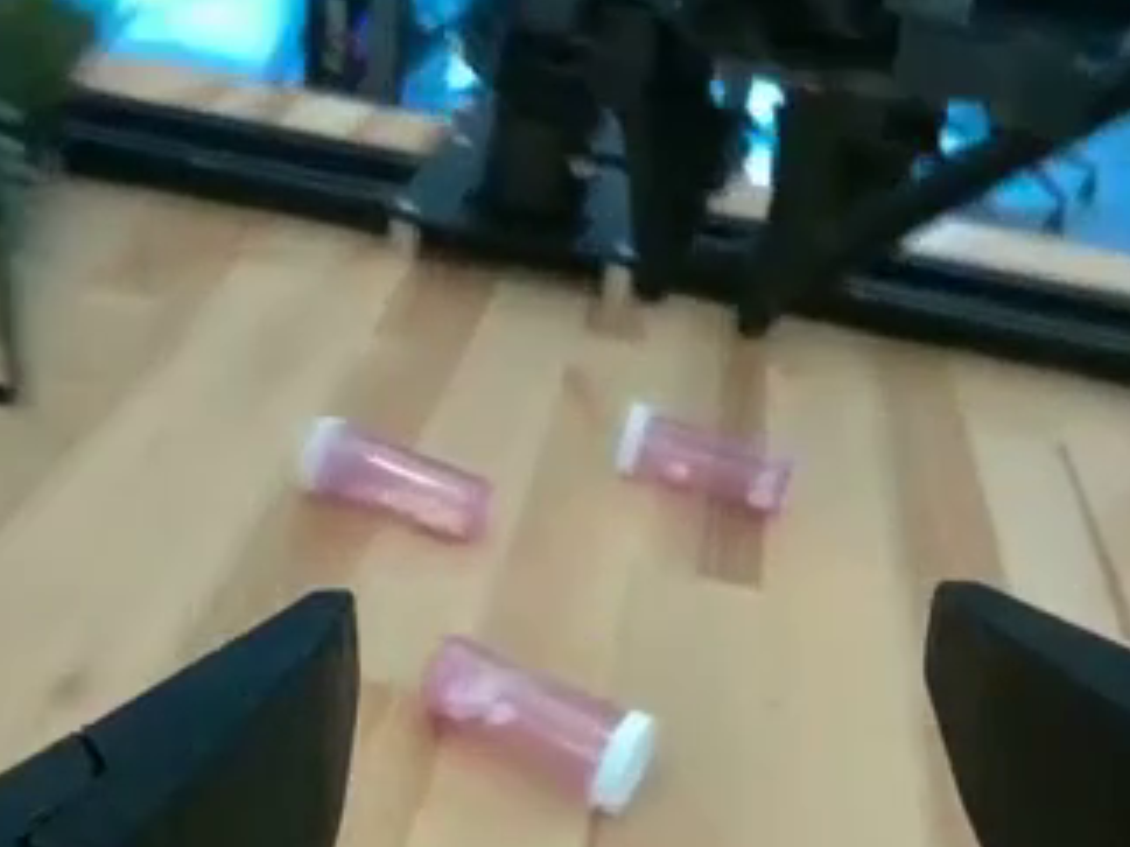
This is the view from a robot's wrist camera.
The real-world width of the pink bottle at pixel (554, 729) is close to 0.023m.
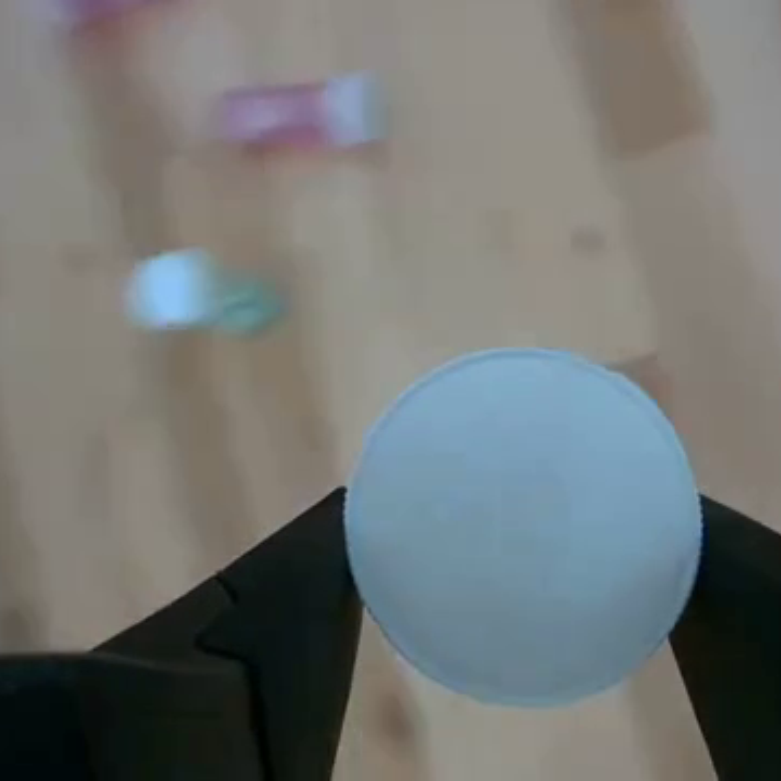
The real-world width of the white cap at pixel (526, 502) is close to 0.043m.
